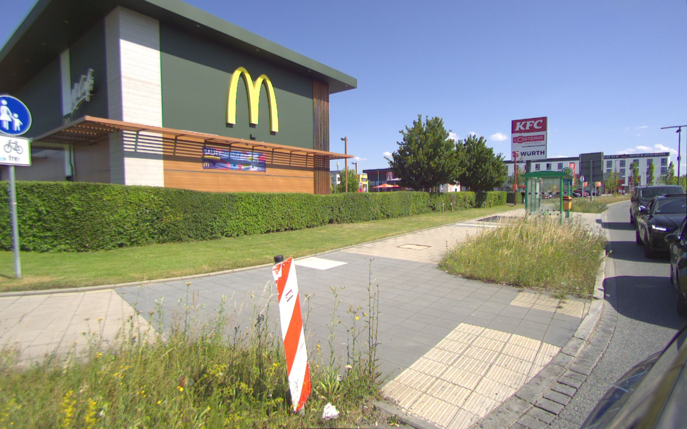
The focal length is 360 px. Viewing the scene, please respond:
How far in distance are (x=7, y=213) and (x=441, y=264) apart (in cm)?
1039

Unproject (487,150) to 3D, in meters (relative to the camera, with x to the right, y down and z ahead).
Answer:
(12.93, -5.05, 30.96)

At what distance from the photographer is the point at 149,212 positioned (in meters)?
9.86

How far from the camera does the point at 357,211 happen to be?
17.0 metres

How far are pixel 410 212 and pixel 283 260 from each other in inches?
570

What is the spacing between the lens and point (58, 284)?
5.68 m

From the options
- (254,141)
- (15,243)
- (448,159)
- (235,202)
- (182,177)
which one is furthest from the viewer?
(448,159)

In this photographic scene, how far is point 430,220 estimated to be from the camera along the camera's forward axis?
18025 millimetres

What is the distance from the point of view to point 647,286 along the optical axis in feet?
21.1

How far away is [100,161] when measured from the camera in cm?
1611

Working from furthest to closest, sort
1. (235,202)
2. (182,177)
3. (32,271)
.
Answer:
(182,177)
(235,202)
(32,271)

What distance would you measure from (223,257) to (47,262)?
3596 millimetres

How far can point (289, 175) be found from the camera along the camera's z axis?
2182 centimetres

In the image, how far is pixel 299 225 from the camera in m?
14.0

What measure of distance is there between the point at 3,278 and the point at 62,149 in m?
17.3

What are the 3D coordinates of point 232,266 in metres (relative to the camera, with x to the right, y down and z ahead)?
(-2.18, 1.10, 7.28)

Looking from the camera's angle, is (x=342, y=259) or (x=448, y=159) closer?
(x=342, y=259)

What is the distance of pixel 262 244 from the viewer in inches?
403

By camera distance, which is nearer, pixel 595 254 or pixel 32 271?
pixel 32 271

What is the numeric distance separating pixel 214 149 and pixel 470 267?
1445 centimetres

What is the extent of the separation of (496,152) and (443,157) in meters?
11.2

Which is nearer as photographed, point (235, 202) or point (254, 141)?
point (235, 202)

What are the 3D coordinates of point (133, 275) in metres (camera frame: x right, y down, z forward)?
(-3.64, 1.11, 6.29)
